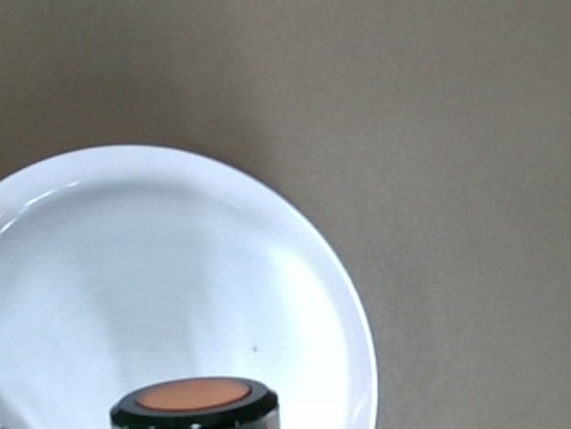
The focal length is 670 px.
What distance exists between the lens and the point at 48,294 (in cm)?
25.5

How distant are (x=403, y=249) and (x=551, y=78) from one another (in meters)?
0.088

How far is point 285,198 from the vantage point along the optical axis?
0.264 meters

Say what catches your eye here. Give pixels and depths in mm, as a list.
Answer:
- plate (146, 280): 257 mm

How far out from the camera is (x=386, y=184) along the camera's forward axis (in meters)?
0.266

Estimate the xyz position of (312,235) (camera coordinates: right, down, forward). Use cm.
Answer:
(1.0, 0.8, 24.7)

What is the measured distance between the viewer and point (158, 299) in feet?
0.844

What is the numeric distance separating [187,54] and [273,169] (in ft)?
0.182

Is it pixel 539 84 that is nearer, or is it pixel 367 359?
pixel 367 359

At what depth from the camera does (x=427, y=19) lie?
26.8 cm

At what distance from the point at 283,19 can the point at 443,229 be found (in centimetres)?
10.3

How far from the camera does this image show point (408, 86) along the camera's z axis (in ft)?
0.877

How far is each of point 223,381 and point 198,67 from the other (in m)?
0.148

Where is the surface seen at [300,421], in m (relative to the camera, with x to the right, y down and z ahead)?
(0.006, 0.082, 0.256)

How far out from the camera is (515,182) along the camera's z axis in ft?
0.882

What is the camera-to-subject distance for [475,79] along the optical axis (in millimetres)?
269
